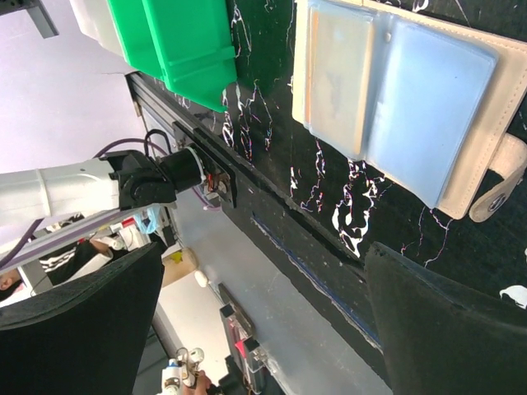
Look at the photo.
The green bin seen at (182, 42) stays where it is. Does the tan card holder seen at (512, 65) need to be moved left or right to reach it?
left
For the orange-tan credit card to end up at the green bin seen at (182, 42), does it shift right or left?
left
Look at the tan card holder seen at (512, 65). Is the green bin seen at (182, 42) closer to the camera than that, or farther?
farther
